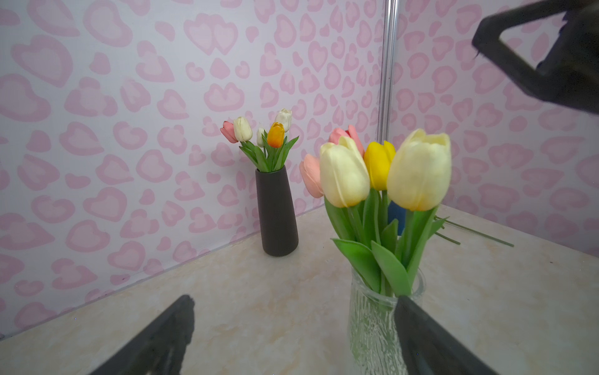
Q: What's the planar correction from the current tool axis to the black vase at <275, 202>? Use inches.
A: To center the black vase at <275, 202> on the tool axis, the gripper moves 1.3 inches to the left and 6.2 inches down.
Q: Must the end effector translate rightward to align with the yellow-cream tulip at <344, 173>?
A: yes
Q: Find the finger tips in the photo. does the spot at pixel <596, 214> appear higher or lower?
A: The spot at pixel <596, 214> is higher in the photo.
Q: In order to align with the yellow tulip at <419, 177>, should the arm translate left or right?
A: Easy: right.
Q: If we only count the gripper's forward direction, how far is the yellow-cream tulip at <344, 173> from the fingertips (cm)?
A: I'd say 6.3 centimeters.
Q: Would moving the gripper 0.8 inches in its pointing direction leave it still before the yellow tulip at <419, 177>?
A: yes
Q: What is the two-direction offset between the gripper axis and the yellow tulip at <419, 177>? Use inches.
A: Move 2.8 inches to the right and 1.6 inches up.
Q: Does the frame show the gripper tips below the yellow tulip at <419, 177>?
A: Yes.
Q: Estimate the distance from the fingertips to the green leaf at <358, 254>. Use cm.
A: The gap is 8.5 centimeters.
